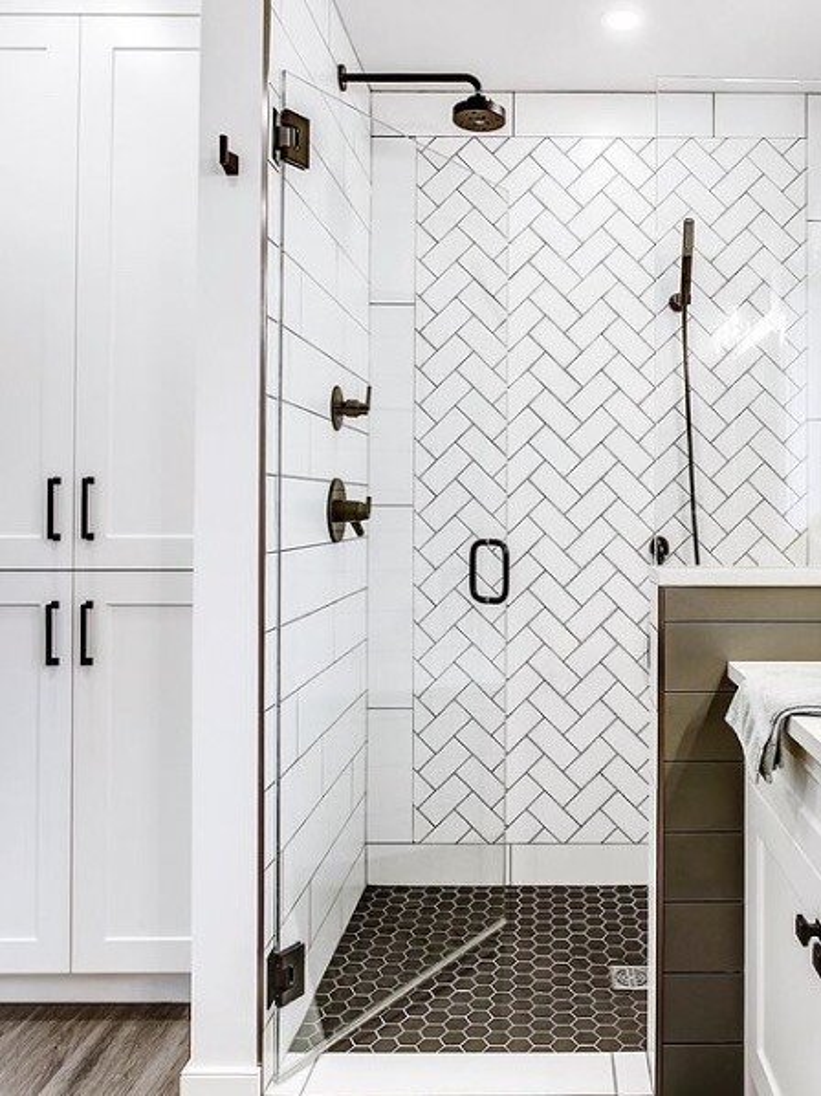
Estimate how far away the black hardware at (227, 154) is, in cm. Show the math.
Edges: (226, 135), (226, 176)
True size ≈ 8.0 cm
Size in pixels = 176 − 135 = 41 px
Focal length ≈ 950 px
Depth = focal length × true size ÷ size in pixels = 950 × 8.0 ÷ 41 = 185.4 cm
